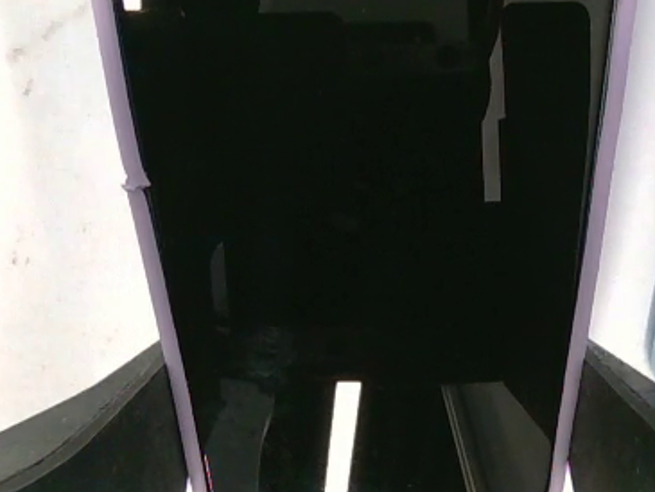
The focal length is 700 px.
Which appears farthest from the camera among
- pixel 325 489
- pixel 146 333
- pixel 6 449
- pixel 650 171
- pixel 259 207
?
pixel 146 333

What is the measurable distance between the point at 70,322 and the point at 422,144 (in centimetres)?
12.0

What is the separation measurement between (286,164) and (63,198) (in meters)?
0.09

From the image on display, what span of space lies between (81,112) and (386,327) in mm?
94

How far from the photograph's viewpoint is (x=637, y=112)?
15.2 centimetres

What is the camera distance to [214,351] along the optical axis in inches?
4.74

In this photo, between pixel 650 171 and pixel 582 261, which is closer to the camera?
pixel 582 261

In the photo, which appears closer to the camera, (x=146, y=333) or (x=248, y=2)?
(x=248, y=2)

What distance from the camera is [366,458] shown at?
0.13 metres

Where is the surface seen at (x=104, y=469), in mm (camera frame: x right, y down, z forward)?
(-30, 30, 96)

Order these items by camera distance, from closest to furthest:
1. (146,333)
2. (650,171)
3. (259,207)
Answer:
(259,207) → (650,171) → (146,333)

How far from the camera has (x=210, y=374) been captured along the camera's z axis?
0.12m

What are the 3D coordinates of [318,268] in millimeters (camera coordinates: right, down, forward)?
(-1, 4, 113)

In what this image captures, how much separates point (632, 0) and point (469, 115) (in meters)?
0.03

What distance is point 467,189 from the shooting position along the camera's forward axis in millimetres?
106

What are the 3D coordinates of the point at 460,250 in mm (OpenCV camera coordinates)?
(21, 1, 110)

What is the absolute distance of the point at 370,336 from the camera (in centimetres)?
11.8

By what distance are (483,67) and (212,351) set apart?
64 mm

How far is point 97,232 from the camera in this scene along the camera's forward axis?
176mm

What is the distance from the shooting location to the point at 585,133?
0.331 feet

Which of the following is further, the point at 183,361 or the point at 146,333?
the point at 146,333

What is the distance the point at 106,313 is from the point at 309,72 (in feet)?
0.36

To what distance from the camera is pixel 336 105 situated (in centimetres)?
10.1
